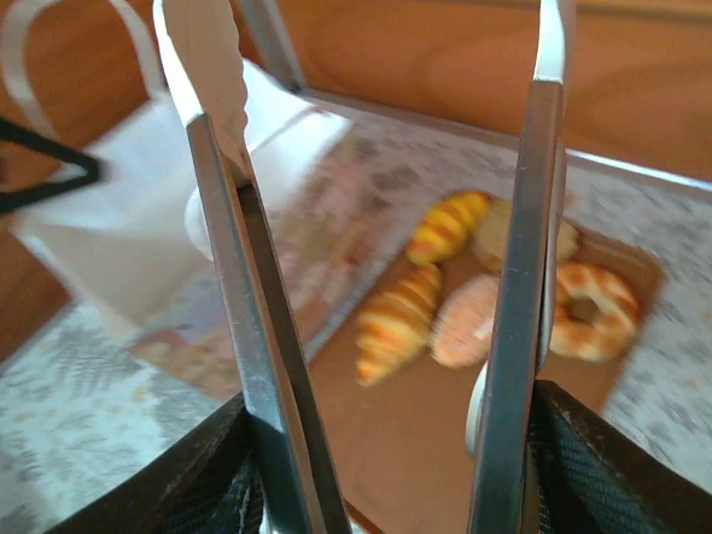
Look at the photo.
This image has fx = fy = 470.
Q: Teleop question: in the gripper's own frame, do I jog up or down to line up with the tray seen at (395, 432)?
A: down
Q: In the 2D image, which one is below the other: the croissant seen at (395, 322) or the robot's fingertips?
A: the robot's fingertips
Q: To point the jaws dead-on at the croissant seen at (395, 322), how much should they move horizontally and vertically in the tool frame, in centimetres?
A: right: 0.4, down: 20.4
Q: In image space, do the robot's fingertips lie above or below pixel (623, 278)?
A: below
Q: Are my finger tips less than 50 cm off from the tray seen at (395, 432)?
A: yes
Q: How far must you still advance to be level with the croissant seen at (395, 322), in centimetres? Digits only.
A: 31.3
